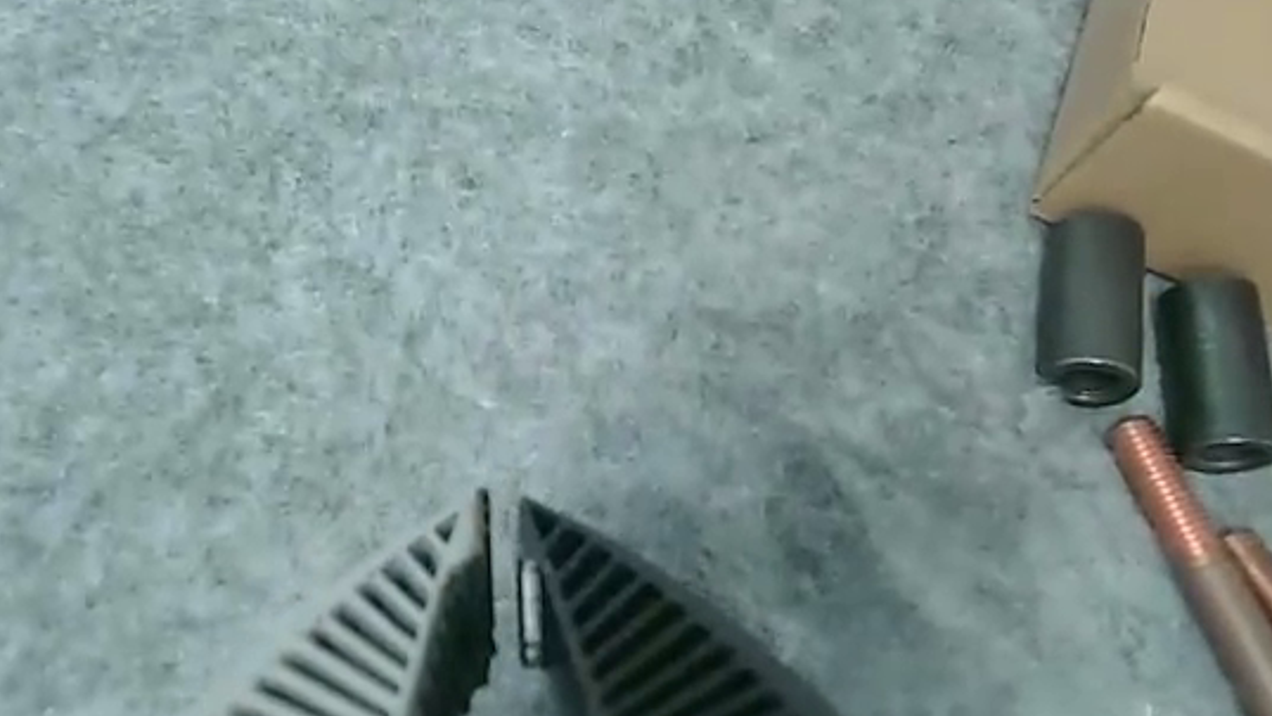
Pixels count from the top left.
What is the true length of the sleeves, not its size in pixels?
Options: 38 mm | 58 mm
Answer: 38 mm
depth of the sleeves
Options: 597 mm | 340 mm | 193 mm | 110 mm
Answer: 193 mm
